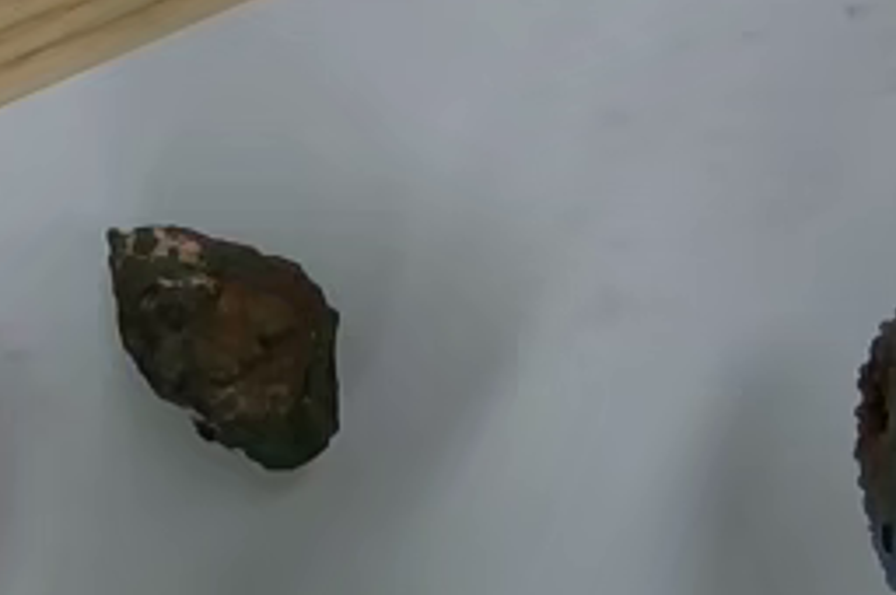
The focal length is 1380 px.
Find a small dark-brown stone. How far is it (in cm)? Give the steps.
Position in the image: (229, 344)
Opposite edges: (124, 350), (334, 350)
Apparent size = 334 − 124 = 210 px
Actual size ≈ 2.0 cm
Distance = focal length × actual size / apparent size = 1380 × 2.0 / 210 = 13.1 cm
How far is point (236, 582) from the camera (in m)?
0.15
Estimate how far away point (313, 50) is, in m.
0.14
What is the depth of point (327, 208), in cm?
14.3
